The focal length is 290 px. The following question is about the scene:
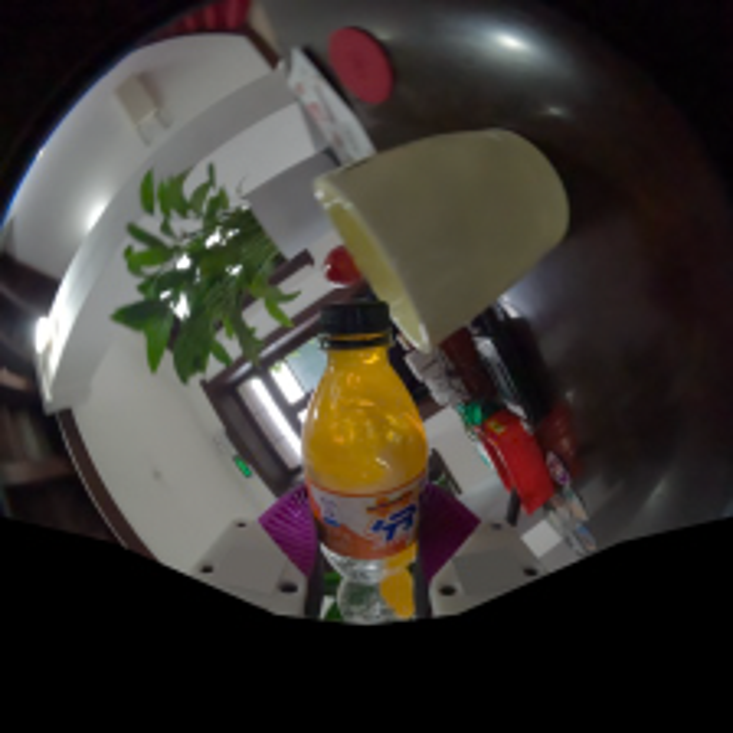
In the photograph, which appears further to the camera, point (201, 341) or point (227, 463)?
point (227, 463)

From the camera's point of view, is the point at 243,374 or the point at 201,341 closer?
the point at 201,341

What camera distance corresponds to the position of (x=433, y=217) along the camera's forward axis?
8.3cm

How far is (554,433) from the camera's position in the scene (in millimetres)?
251

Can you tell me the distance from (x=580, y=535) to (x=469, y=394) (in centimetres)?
29.9

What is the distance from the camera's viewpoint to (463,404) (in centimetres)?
41.9

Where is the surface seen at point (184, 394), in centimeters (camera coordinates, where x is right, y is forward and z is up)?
(-249.5, 329.6, -40.0)

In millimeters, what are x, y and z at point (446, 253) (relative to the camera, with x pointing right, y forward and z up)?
(26, 86, 36)

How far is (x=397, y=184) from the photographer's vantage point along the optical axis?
82 millimetres

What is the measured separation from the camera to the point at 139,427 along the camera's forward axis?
2.268 m

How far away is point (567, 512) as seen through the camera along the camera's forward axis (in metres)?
0.299

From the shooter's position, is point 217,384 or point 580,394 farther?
point 217,384

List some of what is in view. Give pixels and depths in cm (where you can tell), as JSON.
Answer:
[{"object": "green leafy plant", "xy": [204, 279]}, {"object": "orange drink bottle", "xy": [361, 410]}, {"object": "pale yellow-green cup", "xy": [453, 214], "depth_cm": 8.3}]

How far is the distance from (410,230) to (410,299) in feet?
0.073

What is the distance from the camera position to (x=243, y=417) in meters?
3.731

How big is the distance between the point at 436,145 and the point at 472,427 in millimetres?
404

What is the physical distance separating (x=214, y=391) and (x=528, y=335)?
3.848 metres

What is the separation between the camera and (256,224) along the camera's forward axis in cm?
46.0
